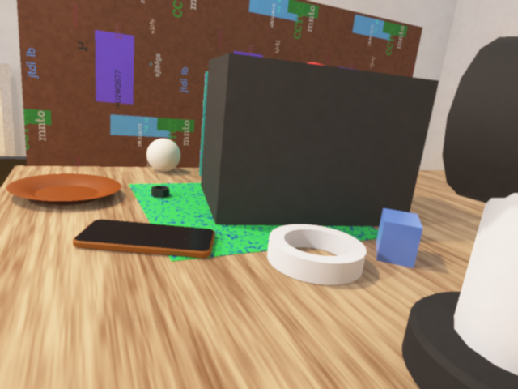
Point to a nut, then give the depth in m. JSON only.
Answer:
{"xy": [160, 191], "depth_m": 0.596}

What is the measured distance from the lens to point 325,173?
53.0 centimetres

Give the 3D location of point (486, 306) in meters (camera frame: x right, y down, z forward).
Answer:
(0.144, 0.071, 0.239)

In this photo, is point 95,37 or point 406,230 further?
point 95,37

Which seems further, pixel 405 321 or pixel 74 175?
pixel 74 175

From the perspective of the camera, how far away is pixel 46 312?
29.4cm

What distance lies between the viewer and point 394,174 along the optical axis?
0.558 metres

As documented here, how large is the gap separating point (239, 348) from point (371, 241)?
299 millimetres

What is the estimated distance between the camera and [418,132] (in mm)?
548

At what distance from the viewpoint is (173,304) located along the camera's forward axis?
323 millimetres

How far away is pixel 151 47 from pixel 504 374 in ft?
3.226

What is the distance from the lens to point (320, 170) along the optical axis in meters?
0.527

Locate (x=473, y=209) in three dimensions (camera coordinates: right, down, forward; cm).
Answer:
(42.2, 3.0, 74.6)

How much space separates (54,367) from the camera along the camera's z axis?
0.792 feet

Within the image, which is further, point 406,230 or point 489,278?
point 406,230

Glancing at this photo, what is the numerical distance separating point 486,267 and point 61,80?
967 mm

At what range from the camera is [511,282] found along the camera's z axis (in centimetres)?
22.5

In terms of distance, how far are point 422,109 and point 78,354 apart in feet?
1.670
